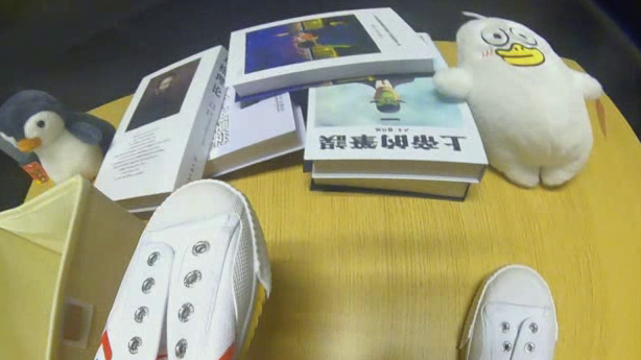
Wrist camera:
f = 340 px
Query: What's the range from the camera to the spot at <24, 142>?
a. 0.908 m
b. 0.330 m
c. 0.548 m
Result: b
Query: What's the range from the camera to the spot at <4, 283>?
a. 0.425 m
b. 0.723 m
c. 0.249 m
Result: c
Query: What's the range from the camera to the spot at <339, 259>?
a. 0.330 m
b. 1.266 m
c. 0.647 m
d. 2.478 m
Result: a
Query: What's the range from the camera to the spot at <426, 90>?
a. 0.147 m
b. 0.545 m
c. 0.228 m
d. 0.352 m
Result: d
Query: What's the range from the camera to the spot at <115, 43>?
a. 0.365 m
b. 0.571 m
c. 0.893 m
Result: b
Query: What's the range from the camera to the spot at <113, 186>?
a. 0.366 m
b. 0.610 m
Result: a
